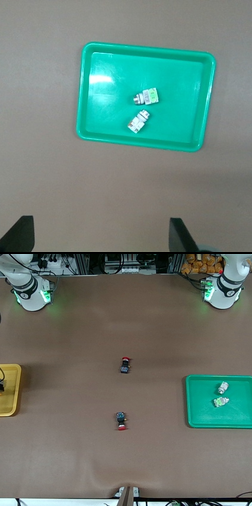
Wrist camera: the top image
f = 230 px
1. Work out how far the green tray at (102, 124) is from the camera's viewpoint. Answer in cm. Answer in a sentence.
The green tray at (102, 124) sits 63.5 cm from the camera.
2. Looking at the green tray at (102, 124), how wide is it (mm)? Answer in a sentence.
The green tray at (102, 124) measures 337 mm across.
